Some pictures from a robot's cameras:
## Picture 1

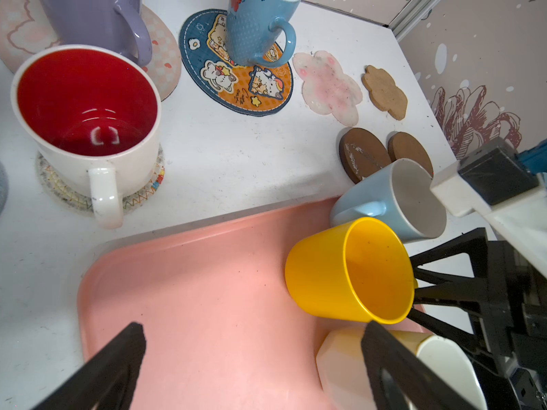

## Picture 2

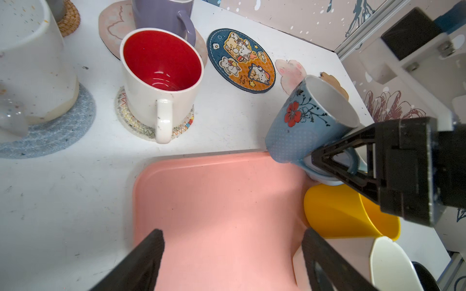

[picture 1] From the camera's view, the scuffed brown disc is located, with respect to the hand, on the right.
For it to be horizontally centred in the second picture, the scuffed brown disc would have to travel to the right.
